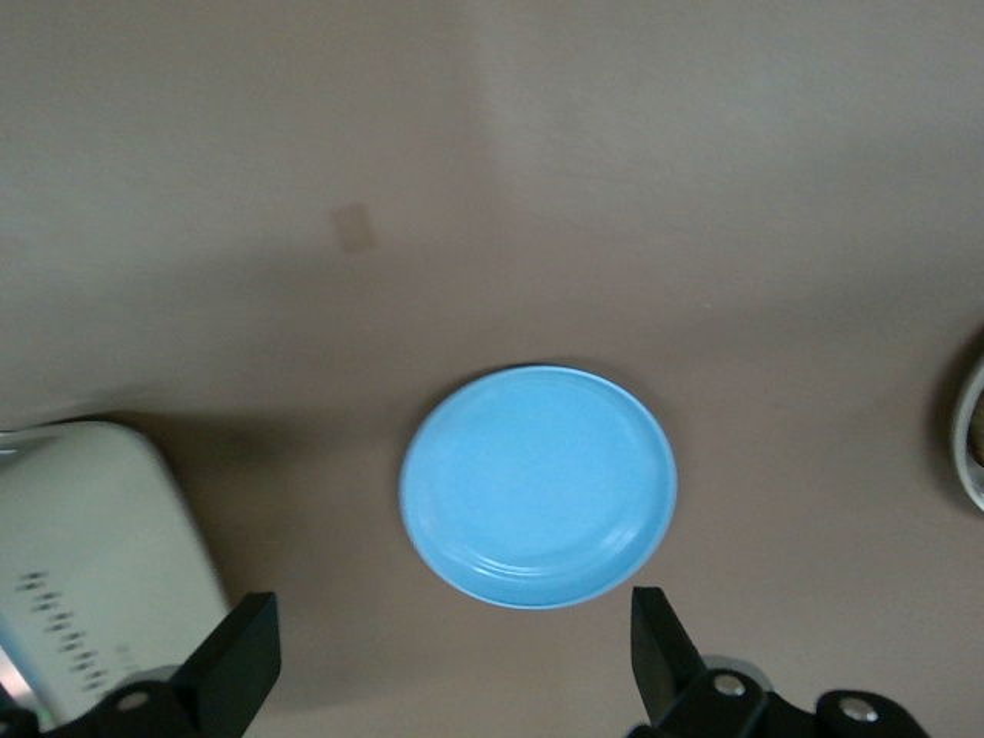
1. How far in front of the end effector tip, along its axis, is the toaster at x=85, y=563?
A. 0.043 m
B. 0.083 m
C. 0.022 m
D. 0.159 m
D
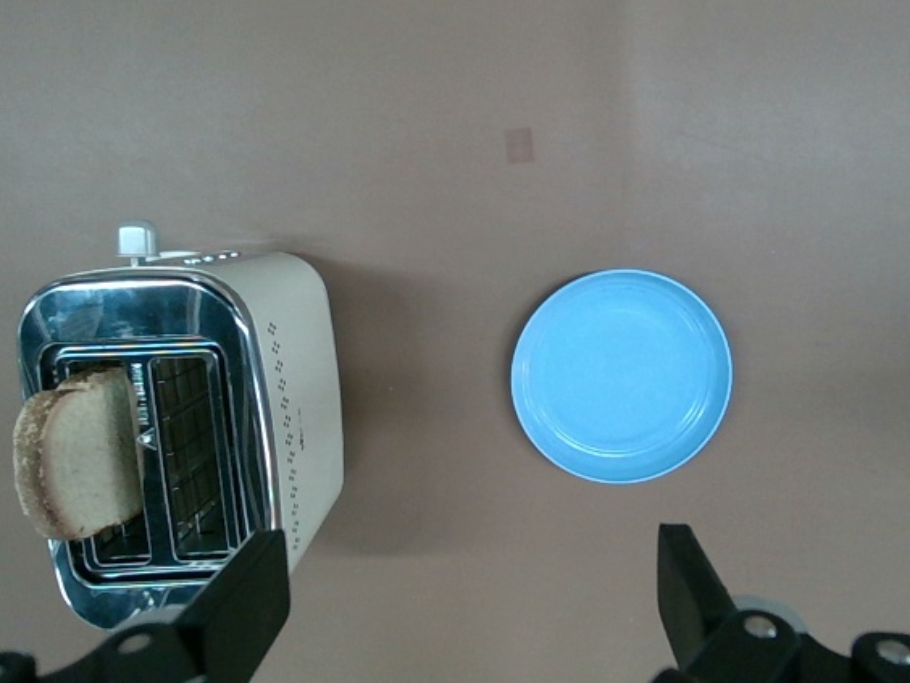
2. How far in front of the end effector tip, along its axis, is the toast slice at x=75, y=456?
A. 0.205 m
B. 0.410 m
A
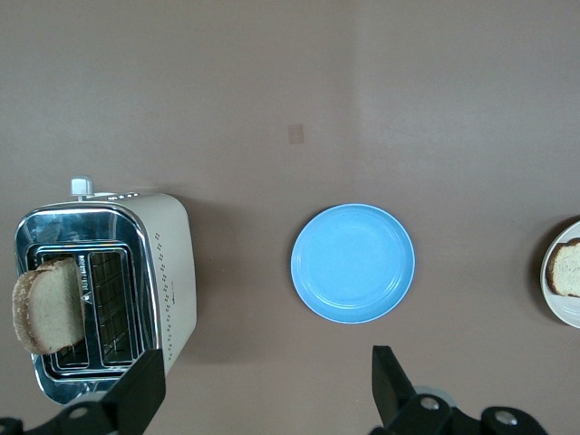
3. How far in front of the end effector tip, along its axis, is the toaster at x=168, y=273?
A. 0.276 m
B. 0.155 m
A
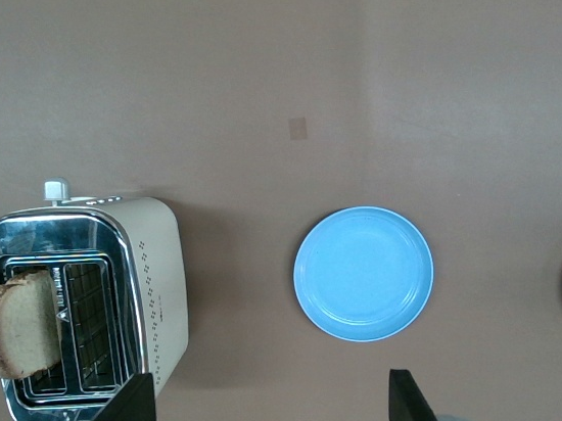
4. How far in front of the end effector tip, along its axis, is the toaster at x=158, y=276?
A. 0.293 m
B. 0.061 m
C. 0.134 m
A
